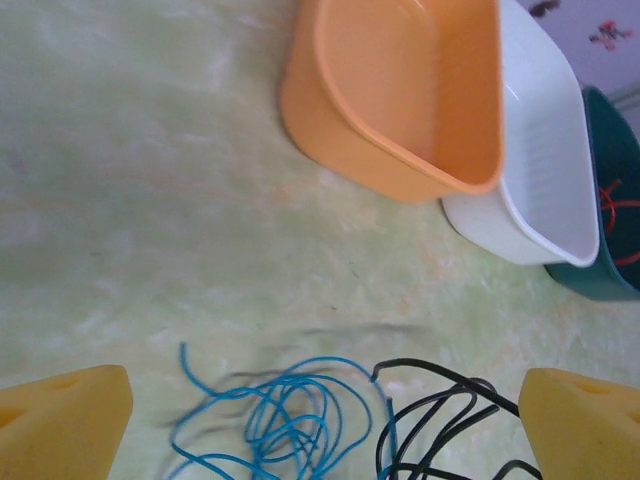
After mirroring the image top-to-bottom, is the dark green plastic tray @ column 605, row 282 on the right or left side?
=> Right
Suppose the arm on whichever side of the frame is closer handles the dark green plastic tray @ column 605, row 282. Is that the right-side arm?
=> Yes
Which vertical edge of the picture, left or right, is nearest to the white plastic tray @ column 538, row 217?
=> Right
